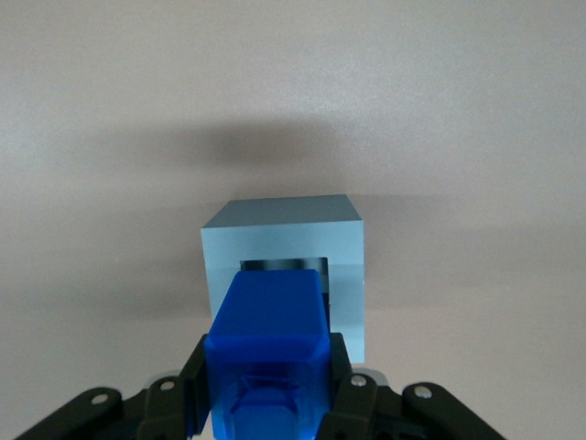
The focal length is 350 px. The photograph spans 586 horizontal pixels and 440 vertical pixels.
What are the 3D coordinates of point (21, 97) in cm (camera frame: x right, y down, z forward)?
(-20.4, -9.1, 25.9)

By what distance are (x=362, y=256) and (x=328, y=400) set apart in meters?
0.09

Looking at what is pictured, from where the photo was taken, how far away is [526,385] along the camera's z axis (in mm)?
311

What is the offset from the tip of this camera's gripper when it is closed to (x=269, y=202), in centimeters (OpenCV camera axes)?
(-1.1, -6.7, 10.7)

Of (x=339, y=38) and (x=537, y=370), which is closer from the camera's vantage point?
(x=339, y=38)

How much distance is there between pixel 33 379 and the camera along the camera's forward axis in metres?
0.32

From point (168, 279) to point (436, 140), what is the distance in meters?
0.24

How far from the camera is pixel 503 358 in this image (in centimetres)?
30.5

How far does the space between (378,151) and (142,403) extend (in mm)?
221

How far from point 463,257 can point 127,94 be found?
28.7cm

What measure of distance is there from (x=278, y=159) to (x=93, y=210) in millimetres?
153

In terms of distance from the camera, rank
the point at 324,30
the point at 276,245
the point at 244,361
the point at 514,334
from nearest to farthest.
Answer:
the point at 244,361 → the point at 276,245 → the point at 324,30 → the point at 514,334

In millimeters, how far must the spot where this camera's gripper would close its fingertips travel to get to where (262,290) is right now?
26

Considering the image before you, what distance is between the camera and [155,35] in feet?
0.81

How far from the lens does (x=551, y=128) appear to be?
0.26 m

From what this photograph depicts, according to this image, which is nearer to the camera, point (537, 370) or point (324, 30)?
point (324, 30)

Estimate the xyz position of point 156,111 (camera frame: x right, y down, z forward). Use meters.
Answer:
(-0.104, -0.081, 0.260)

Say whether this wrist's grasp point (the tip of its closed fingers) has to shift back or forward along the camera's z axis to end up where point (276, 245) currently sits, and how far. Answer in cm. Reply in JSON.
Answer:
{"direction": "forward", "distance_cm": 4.4}

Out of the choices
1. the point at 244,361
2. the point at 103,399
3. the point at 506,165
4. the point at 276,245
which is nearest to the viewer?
the point at 103,399

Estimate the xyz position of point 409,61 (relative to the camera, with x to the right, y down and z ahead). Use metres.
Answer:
(0.080, -0.113, 0.249)

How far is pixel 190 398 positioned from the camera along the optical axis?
0.11 metres

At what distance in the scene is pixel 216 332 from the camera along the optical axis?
0.14m

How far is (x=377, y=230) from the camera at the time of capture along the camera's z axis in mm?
279

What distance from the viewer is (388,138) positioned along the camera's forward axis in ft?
0.86

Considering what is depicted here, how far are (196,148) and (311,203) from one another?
98 mm

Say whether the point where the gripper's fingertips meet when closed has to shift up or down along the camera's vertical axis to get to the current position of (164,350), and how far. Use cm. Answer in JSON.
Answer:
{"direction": "down", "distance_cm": 6.1}

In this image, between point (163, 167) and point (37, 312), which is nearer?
point (163, 167)
